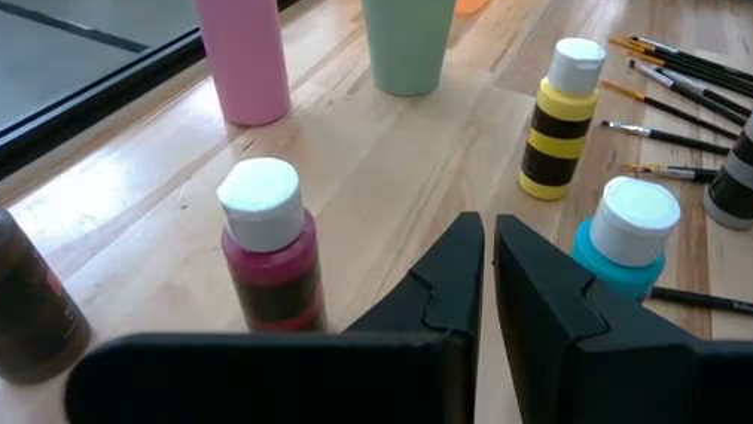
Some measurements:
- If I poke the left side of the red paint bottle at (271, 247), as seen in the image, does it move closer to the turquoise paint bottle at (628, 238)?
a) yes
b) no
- a) yes
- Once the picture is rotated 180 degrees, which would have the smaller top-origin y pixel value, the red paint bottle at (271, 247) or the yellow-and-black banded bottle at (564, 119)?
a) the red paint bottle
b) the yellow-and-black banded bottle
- a) the red paint bottle
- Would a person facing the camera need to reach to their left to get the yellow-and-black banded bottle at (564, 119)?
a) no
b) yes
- b) yes
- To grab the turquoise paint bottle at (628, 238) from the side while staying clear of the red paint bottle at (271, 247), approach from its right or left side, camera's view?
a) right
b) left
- a) right
